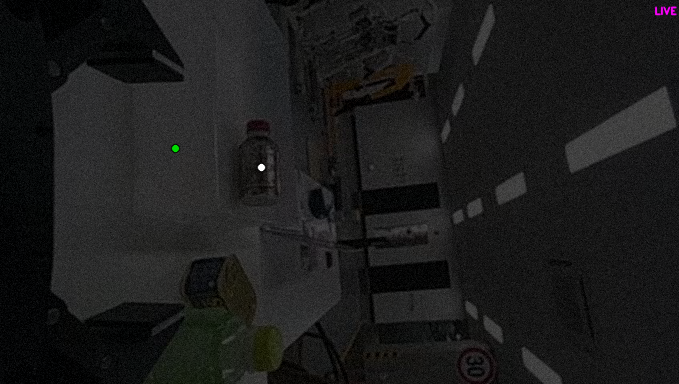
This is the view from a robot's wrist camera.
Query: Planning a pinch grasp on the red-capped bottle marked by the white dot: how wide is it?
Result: 5.8 centimeters
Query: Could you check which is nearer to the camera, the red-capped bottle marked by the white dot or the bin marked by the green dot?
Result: the bin
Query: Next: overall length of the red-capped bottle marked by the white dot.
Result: 13.4 centimeters
